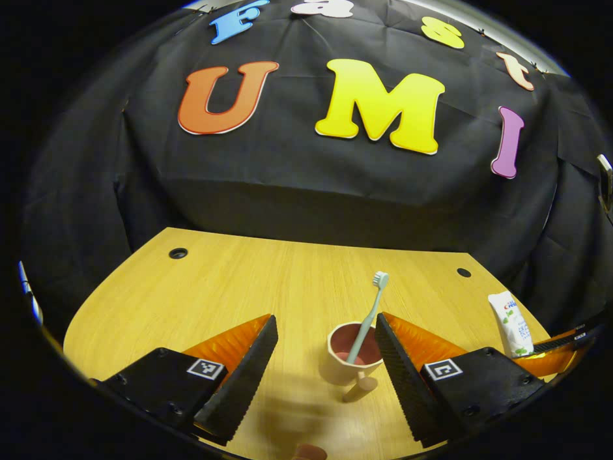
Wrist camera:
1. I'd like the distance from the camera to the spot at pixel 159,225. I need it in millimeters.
561 millimeters
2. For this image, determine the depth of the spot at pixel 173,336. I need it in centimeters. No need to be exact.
23 centimeters
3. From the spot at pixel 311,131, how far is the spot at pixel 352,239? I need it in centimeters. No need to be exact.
35 centimeters
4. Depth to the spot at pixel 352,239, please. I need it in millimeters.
573 millimeters
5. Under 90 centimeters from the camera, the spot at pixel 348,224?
Yes
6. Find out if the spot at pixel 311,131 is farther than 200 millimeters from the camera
Yes
